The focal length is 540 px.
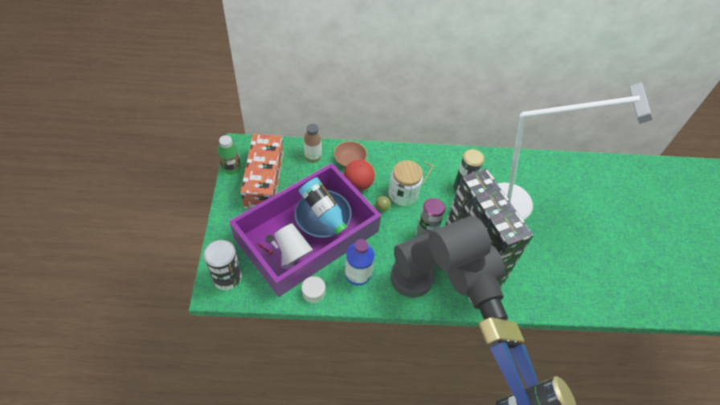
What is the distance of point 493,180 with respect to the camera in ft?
3.63

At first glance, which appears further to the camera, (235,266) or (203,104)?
(203,104)

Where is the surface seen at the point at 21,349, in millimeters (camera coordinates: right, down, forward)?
(-1273, 554, 2023)

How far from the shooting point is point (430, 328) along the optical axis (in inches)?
85.29

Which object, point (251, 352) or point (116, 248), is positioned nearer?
point (251, 352)

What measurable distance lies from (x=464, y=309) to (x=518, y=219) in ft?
0.97

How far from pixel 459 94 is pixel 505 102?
0.15 m

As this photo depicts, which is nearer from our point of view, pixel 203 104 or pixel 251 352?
pixel 251 352

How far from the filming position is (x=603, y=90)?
1.67 metres

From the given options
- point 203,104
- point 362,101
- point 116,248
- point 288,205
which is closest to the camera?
point 288,205

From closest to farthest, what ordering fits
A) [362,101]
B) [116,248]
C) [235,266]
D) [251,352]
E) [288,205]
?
[235,266], [288,205], [362,101], [251,352], [116,248]

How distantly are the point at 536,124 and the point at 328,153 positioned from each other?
2.476 feet

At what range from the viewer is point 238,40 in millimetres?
1539

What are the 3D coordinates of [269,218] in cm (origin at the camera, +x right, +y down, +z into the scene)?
(-22.6, 3.9, 134.8)

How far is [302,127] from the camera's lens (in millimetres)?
1829

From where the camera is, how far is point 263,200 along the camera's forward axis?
52.73 inches

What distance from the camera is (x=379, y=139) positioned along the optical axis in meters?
1.87

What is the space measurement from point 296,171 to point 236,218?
251 millimetres

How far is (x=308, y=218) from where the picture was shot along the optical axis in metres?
1.36

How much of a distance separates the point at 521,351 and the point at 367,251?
38.2cm

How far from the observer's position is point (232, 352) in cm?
206.4

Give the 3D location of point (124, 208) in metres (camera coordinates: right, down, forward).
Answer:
(-1.055, 0.027, 2.408)

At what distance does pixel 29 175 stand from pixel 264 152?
1680 mm
